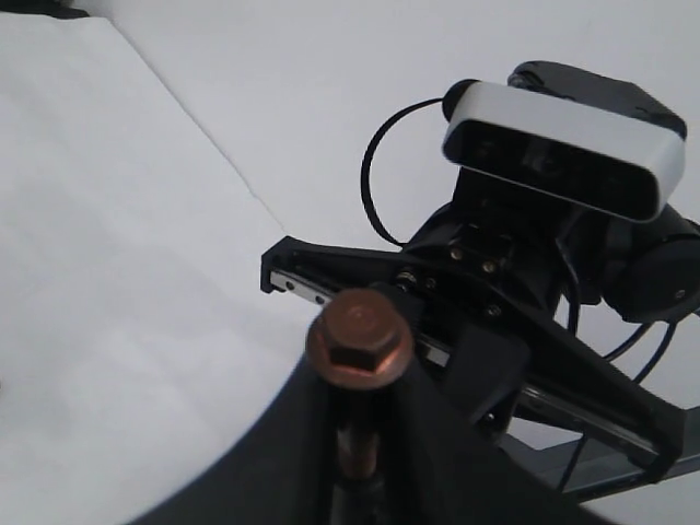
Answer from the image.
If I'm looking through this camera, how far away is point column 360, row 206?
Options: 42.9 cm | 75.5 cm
75.5 cm
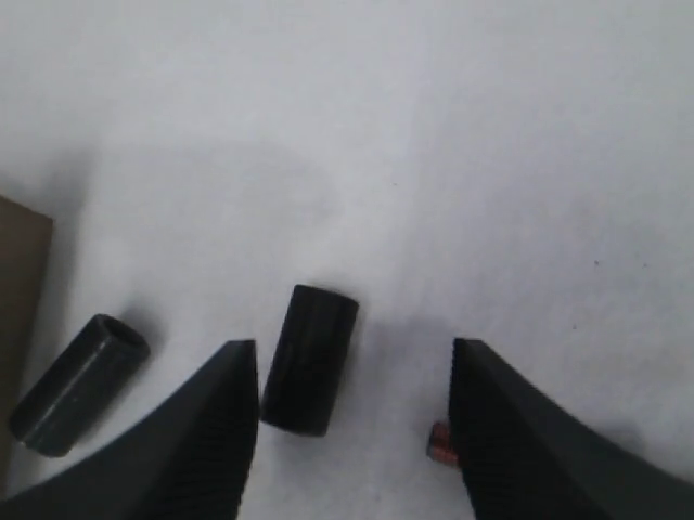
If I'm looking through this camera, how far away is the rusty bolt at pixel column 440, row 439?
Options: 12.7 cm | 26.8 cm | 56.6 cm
12.7 cm
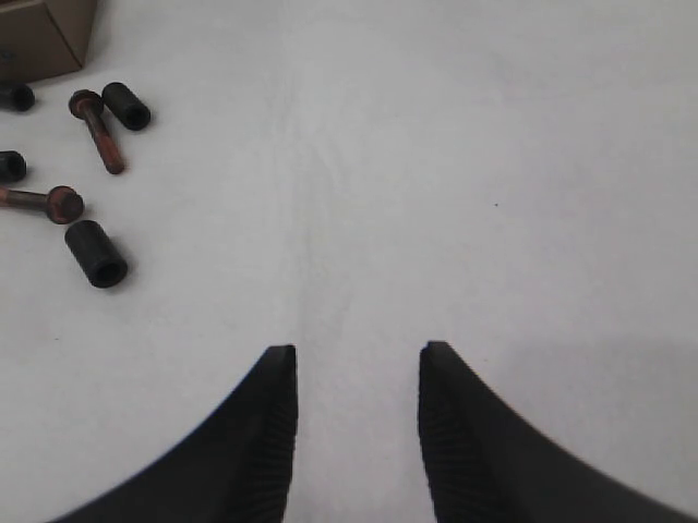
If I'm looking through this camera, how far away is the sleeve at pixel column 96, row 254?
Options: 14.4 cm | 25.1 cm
25.1 cm
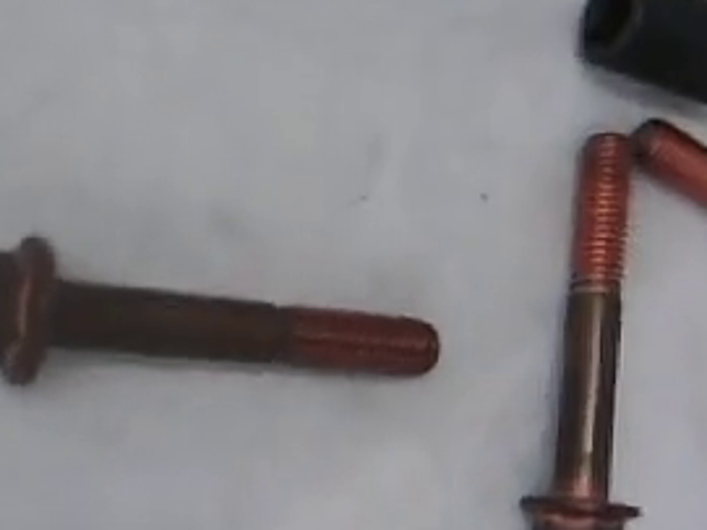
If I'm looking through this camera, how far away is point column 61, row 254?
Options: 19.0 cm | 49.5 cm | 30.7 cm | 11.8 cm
19.0 cm
